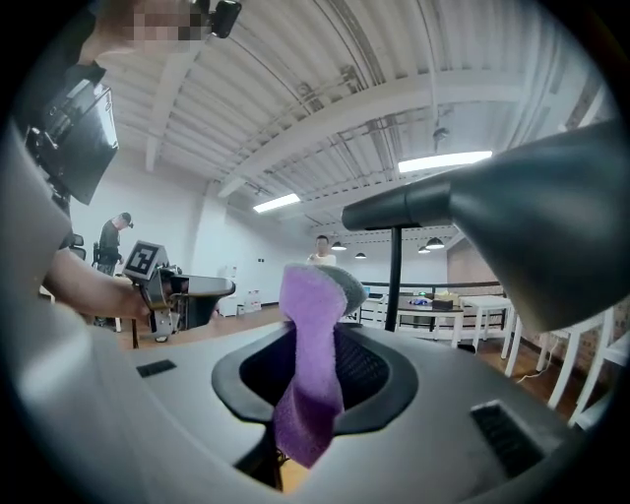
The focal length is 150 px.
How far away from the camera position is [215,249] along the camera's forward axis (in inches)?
112.80

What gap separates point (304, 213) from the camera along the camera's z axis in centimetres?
381.3

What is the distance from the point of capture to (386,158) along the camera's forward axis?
2.058 metres

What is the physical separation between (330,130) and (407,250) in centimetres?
503.3

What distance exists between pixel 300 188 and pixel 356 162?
1389 mm

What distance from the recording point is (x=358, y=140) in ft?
5.886

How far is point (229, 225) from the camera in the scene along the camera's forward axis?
3.298 m

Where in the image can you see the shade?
[551, 231]

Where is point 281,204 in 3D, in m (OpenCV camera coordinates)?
(-0.651, -0.830, 2.697)

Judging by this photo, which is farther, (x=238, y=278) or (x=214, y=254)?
(x=238, y=278)

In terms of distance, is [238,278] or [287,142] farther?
[238,278]

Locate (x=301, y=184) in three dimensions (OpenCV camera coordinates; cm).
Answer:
(-29.5, -136.8, 303.0)

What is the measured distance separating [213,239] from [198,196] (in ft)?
3.400

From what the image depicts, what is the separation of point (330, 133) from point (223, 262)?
3283 millimetres

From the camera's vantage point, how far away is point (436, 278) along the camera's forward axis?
4313 mm

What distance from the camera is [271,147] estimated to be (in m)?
1.818

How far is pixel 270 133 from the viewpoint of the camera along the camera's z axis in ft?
5.761
